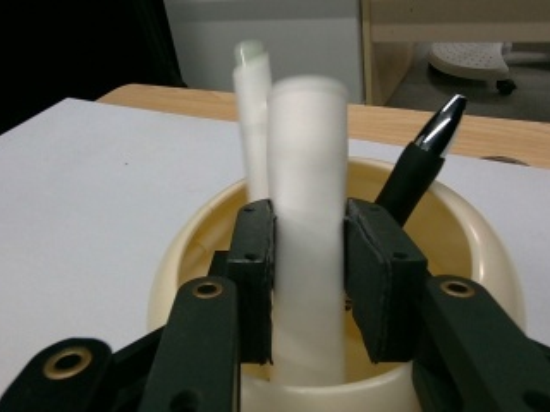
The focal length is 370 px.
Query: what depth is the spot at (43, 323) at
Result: approx. 9.0 inches
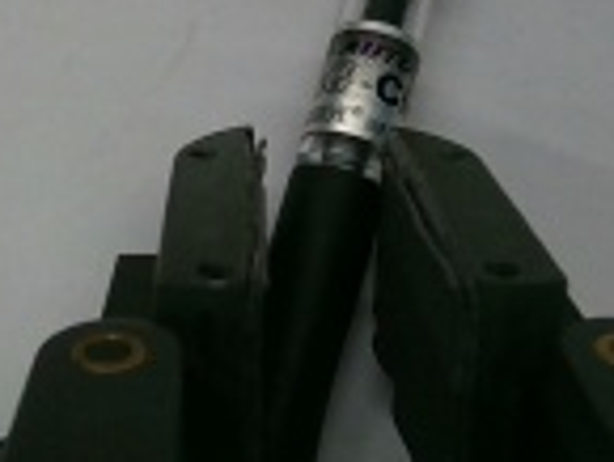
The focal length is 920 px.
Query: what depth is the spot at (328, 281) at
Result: approx. 3.6 inches
